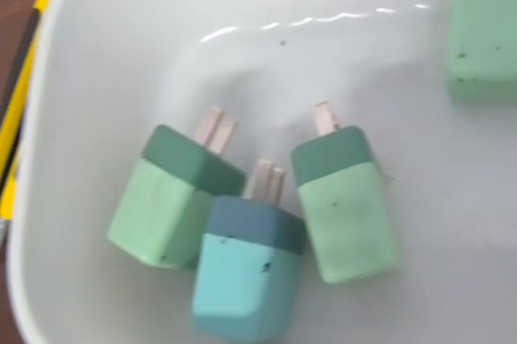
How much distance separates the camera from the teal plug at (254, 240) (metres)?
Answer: about 0.172 m
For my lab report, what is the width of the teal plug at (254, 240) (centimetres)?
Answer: about 3.8 cm
